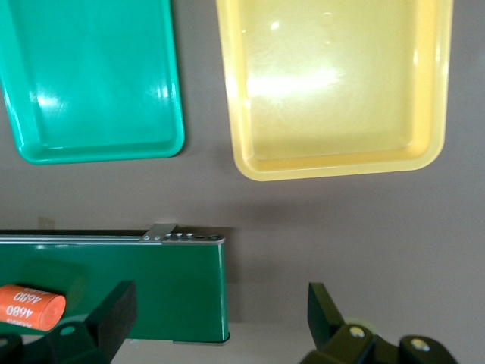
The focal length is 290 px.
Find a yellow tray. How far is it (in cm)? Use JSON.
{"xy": [333, 83], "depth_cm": 38.2}
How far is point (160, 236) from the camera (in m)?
0.40
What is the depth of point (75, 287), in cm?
41.7
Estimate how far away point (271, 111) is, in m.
0.40
